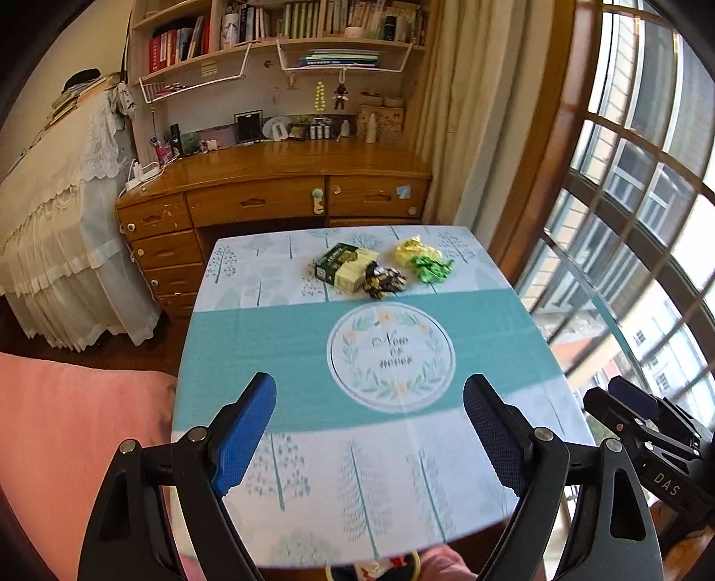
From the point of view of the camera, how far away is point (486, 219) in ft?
2.648

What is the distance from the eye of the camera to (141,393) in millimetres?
447

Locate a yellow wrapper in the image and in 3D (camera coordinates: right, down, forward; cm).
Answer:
(413, 252), at (9.1, -10.9, 54.9)

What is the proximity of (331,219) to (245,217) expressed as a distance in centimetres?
30.4

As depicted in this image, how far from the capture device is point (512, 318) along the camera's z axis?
0.505m

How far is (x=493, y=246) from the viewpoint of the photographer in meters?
0.800

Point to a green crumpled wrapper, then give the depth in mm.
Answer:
[431,267], 533 mm

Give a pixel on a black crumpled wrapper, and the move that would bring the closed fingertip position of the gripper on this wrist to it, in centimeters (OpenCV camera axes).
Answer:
(384, 279), offset (2.8, -8.0, 35.3)

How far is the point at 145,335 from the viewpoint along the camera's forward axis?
1032 millimetres

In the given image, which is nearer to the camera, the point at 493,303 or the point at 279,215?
the point at 493,303

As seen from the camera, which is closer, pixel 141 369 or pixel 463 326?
pixel 463 326

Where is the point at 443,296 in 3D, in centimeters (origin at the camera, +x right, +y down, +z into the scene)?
(14.9, -1.7, 53.0)

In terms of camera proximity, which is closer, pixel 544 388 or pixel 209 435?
pixel 209 435

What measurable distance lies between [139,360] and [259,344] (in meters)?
1.131

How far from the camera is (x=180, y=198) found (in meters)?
0.728

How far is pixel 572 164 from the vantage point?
496 mm

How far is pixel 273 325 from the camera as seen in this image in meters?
0.458

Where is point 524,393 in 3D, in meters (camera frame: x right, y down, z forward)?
(0.264, 0.148, 0.395)

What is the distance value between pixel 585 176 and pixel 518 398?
0.581 meters

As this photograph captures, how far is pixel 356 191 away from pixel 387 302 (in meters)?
0.499
